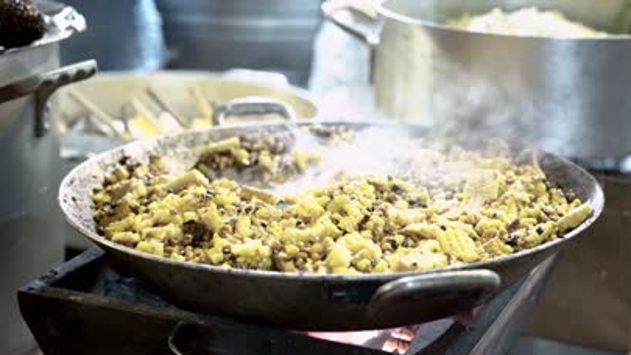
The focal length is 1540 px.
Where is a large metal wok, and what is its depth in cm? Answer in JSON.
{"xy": [307, 290], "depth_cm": 146.0}
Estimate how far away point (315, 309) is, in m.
1.485
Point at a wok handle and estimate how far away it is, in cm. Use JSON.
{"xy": [430, 288], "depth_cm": 142.6}
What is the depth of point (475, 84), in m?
2.027
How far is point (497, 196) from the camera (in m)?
1.729
